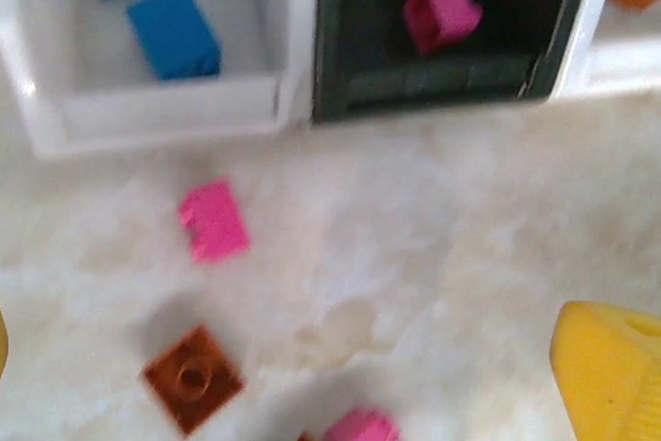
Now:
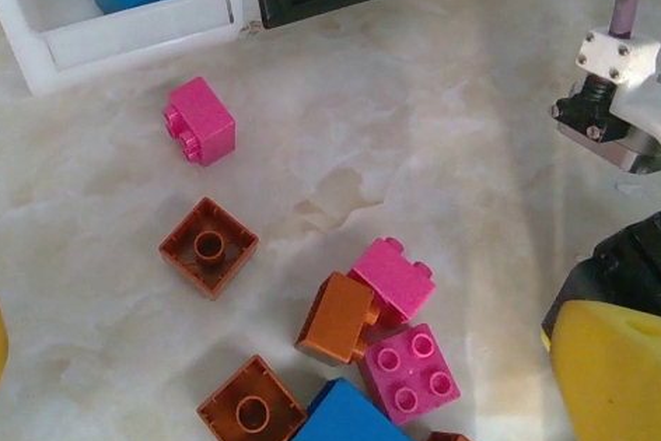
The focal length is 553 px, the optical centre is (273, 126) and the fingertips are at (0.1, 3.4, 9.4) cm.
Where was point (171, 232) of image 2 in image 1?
[157, 356]
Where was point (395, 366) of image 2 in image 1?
out of view
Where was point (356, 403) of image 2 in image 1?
out of view
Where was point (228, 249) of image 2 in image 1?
[211, 391]
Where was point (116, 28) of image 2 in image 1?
[143, 105]
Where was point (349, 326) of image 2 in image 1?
out of view
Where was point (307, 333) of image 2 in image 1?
out of view
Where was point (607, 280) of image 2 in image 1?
out of view
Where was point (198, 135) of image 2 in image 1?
[208, 242]
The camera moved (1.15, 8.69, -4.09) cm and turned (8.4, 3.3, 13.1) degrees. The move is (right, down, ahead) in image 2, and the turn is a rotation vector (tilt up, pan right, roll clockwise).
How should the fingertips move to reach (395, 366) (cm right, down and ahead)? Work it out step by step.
Same point in image 1: out of view, so can't triangulate
Depth ≈ 22.5 cm
Right of the camera = (x - centre x) · depth / focal length = (395 - 273) · 22.5 / 553 = 5.0 cm
Down from the camera = (y - centre y) · depth / focal length = (366 - 126) · 22.5 / 553 = 9.8 cm
From the fingertips = (right, down, depth) - fingertips = (5.0, 9.8, 22.5) - (0.1, 3.4, 9.4) = (4.9, 6.4, 13.1) cm
Between the fingers? no
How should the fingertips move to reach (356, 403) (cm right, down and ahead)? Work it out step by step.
Same point in image 1: out of view, so can't triangulate
Depth ≈ 20.9 cm
Right of the camera = (x - centre x) · depth / focal length = (356 - 273) · 20.9 / 553 = 3.1 cm
Down from the camera = (y - centre y) · depth / focal length = (403 - 126) · 20.9 / 553 = 10.5 cm
From the fingertips = (right, down, depth) - fingertips = (3.1, 10.5, 20.9) - (0.1, 3.4, 9.4) = (3.0, 7.1, 11.5) cm
Between the fingers? no
